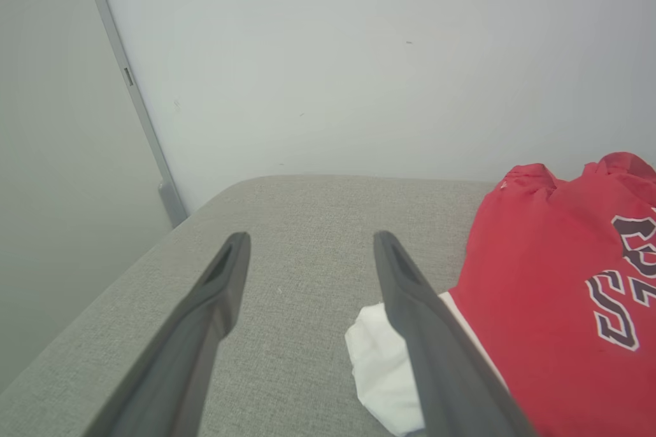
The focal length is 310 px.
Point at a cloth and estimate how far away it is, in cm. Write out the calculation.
Position in the image: (377, 345)
Edge pixels: (366, 307), (397, 436)
Apparent size = √((397 - 366)² + (436 - 307)²) = 133 px
True size ≈ 8.1 cm
Depth = focal length × true size / apparent size = 310 × 8.1 / 133 = 18.9 cm
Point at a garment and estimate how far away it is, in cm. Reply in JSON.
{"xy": [592, 293], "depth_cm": 21.8}
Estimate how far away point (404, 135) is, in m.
0.599
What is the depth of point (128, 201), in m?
0.727
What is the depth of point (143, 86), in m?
0.710
